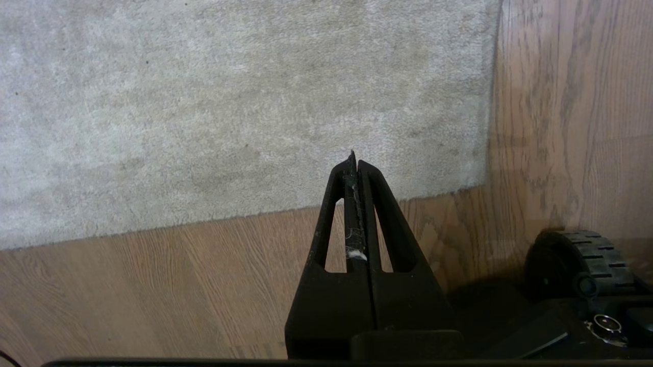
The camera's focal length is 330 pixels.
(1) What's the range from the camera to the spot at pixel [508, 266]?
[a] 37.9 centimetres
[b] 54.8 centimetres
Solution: [b] 54.8 centimetres
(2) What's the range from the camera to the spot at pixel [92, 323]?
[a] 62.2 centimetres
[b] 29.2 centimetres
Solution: [a] 62.2 centimetres
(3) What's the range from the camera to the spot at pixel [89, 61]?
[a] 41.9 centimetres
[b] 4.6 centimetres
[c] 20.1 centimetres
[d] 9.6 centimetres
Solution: [a] 41.9 centimetres
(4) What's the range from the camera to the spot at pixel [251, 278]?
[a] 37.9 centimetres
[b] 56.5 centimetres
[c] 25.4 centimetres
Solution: [b] 56.5 centimetres
